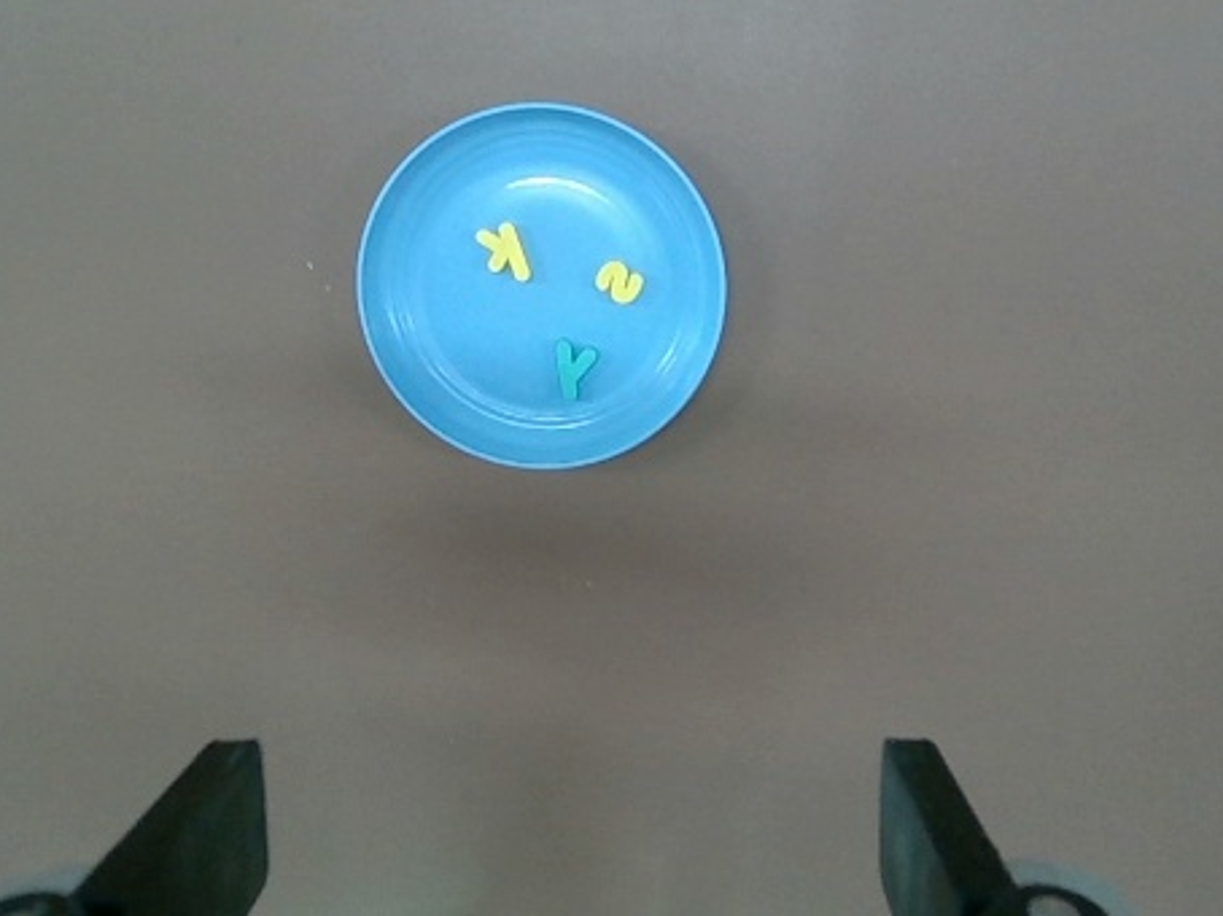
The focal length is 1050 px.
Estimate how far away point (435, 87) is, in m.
0.57
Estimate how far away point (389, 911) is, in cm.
67.2
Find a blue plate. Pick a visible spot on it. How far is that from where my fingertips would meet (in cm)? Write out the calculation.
Where the fingertips would meet: pixel (575, 762), depth ≈ 16.4 cm
Blue plate: pixel (540, 259), depth ≈ 57.8 cm
Forward = object depth − fingertip depth = 57.8 − 16.4 = 41.4 cm
Right of the fingertips ≈ -4.6 cm
Down from the fingertips ≈ -12.2 cm
Distance = √(forward² + right² + down²) = √(41.4² + (-4.6)² + (-12.2)²) = 43.4 cm
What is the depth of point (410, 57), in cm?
56.4
